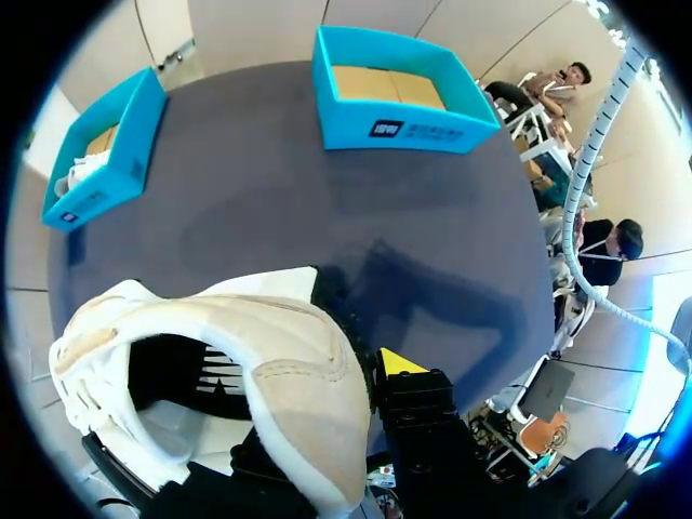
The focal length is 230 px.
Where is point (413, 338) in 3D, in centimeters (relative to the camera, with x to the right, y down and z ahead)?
(10.2, 14.0, 41.7)

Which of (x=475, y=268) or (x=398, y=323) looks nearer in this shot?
(x=398, y=323)

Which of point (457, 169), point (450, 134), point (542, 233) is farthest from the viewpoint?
point (542, 233)

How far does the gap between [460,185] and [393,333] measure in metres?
0.371

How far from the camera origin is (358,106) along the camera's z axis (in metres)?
0.288

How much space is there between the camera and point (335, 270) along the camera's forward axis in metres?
0.390

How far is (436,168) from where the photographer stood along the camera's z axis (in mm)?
469

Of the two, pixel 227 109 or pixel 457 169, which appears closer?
pixel 227 109

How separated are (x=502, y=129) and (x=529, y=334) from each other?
0.688 m

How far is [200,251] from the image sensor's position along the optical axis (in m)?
0.329

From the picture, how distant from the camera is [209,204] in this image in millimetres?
338

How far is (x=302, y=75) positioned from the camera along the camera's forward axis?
407 millimetres

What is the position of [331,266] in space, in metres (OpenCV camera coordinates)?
(-0.050, 0.001, 0.389)

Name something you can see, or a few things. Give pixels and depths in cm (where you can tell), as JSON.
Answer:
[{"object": "cardboard floor", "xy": [384, 85], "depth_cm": 45.6}, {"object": "heel collar", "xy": [304, 378]}]

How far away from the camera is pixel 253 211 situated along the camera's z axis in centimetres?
36.0

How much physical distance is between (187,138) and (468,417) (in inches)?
83.05

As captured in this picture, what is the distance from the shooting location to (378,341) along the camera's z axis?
399mm

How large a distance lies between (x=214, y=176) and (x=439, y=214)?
1.516ft
